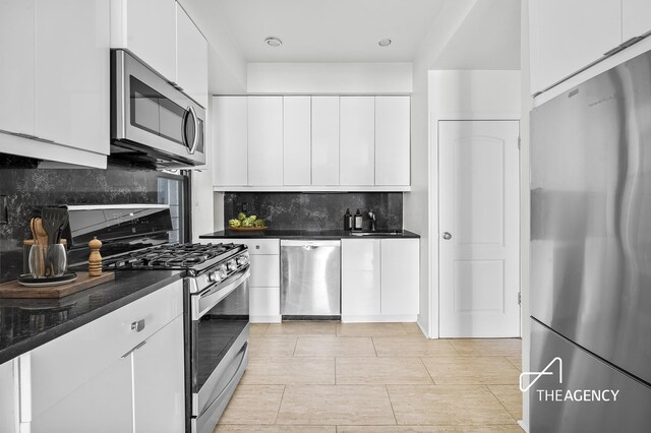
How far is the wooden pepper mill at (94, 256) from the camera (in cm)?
162.1
